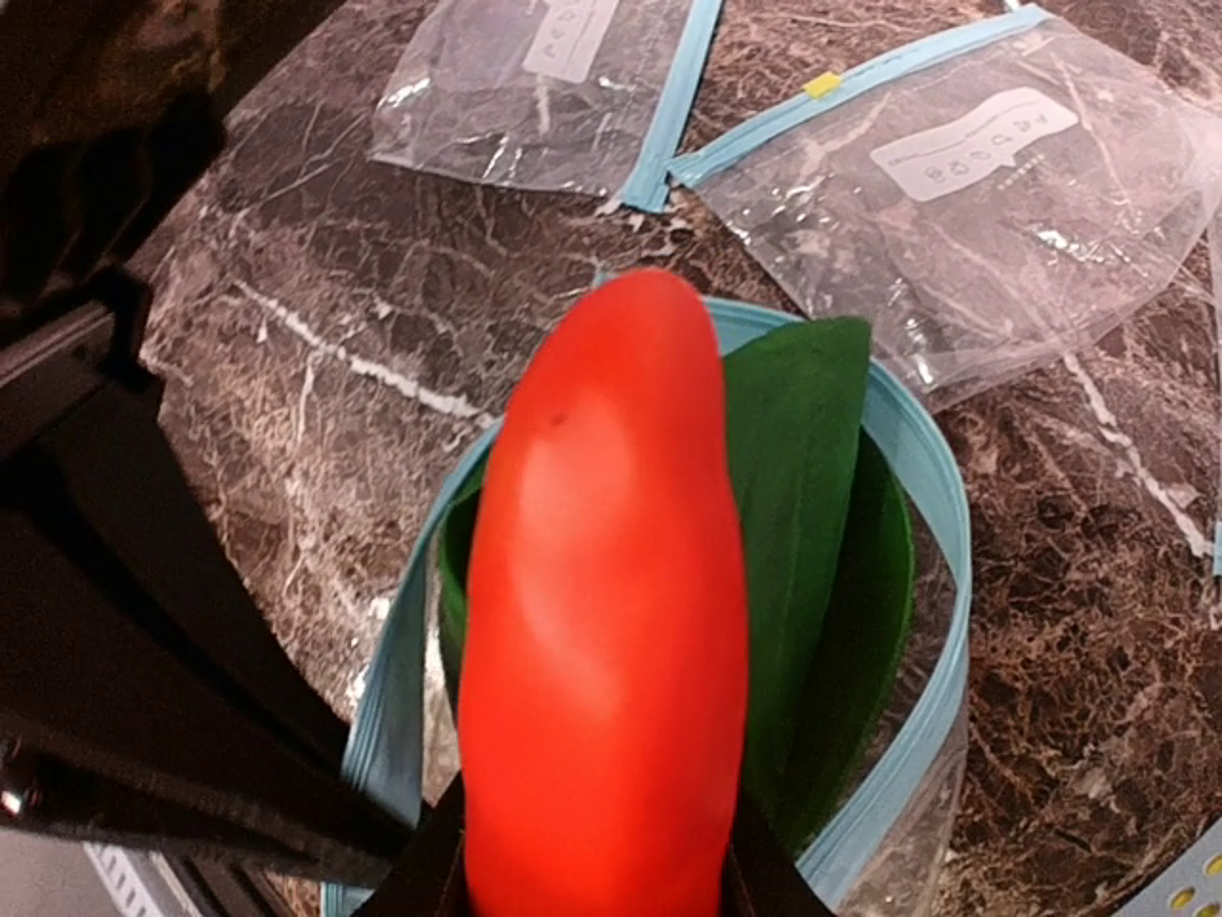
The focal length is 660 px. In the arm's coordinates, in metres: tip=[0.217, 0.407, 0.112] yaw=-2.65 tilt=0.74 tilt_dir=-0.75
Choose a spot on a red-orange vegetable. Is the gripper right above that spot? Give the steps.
Red-orange vegetable: at (604, 663)
Where the gripper would land: (595, 792)
Error right in the image ≈ 0.015 m
Error up in the image ≈ 0.024 m
Image right, in the arm's axes = (cos(yaw), sin(yaw)) = (cos(-2.65), sin(-2.65)) = (-0.882, -0.472)
Image up, in the arm's axes = (-sin(yaw), cos(yaw)) = (0.472, -0.882)
Move = error right × image right + error up × image up = 0.015 × (-0.882, -0.472) + 0.024 × (0.472, -0.882) = (-0.002, -0.028) m
New position = tip + move = (0.217, 0.407) + (-0.002, -0.028) = (0.215, 0.379) m
Length of the move = √((-0.002)² + (-0.028)²) = 0.028 m
Lined up (within 0.02 m)? 0.028 ≥ 0.02, so no
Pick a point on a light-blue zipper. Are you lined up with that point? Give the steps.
Light-blue zipper: at (951, 42)
Where the gripper would land: (595, 792)
Error right in the image ≈ 0.128 m
Error up in the image ≈ 0.247 m
Image right, in the arm's axes = (cos(yaw), sin(yaw)) = (cos(-2.65), sin(-2.65)) = (-0.882, -0.472)
Image up, in the arm's axes = (-sin(yaw), cos(yaw)) = (0.472, -0.882)
Move = error right × image right + error up × image up = 0.128 × (-0.882, -0.472) + 0.247 × (0.472, -0.882) = (0.004, -0.278) m
New position = tip + move = (0.217, 0.407) + (0.004, -0.278) = (0.221, 0.129) m
Length of the move = √(0.004² + (-0.278)²) = 0.278 m
Lined up (within 0.02 m)? 0.278 ≥ 0.02, so no
